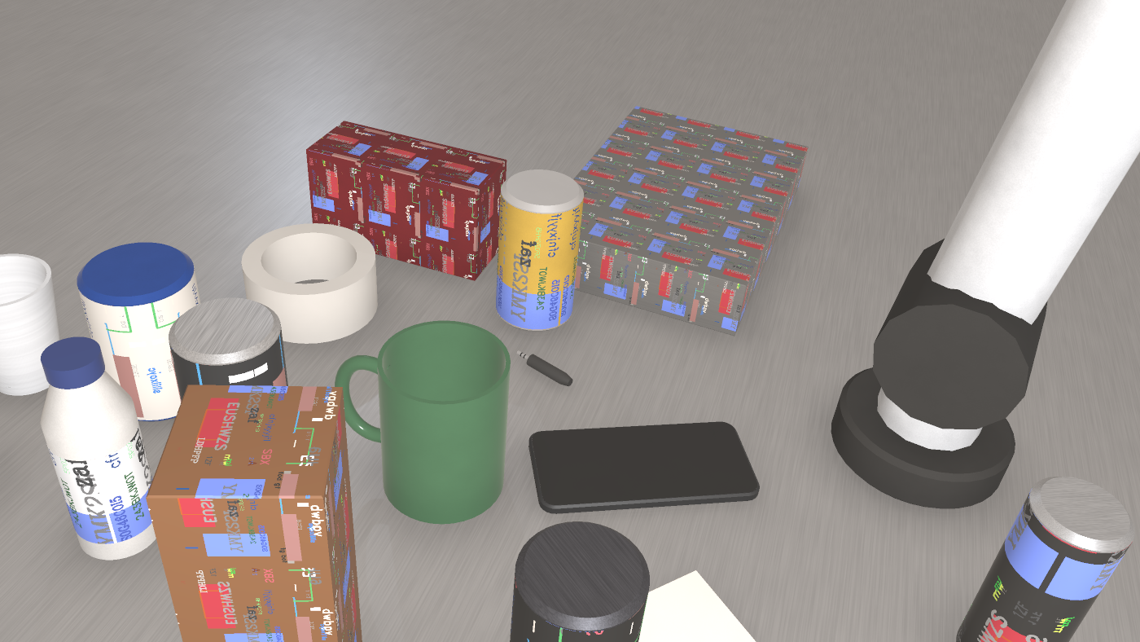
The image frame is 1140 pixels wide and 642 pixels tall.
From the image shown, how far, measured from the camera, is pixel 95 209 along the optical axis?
0.919 meters

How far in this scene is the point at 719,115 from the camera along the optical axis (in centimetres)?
120.3

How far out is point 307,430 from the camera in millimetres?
428

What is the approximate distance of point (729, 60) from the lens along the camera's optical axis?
1351 millimetres

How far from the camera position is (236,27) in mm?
1305

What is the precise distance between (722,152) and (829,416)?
34.5 cm

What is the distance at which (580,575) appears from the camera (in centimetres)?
47.0

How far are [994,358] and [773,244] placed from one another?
36.8cm

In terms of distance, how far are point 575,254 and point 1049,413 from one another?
404mm

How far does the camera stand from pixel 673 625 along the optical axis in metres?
0.589

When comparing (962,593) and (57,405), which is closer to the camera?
(57,405)

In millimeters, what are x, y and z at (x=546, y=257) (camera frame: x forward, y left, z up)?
(775, 18, 50)

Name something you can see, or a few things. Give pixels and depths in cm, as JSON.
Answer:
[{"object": "box", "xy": [409, 196], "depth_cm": 84.7}, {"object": "can", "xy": [537, 248], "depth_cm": 76.9}]

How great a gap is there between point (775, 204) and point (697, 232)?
101 millimetres

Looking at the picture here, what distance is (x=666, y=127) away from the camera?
3.412 feet

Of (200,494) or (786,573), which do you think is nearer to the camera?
(200,494)

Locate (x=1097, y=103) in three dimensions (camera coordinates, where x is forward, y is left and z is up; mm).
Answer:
(530, -286, 118)

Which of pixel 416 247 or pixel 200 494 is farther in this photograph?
pixel 416 247
